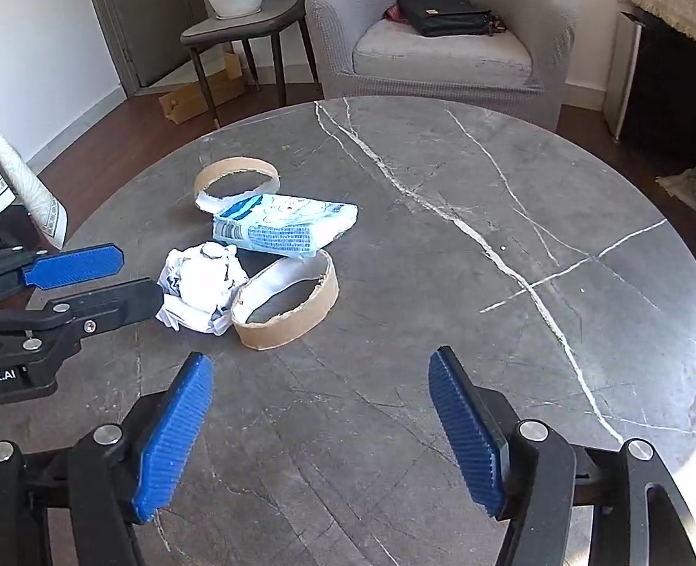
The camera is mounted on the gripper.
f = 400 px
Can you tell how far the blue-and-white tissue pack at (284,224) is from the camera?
208 millimeters
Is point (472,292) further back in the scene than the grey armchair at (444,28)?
Nope
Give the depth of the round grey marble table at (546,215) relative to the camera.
240 millimeters
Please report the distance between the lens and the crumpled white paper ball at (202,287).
187 millimeters
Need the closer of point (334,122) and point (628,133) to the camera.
Point (334,122)
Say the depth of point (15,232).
1005 millimeters
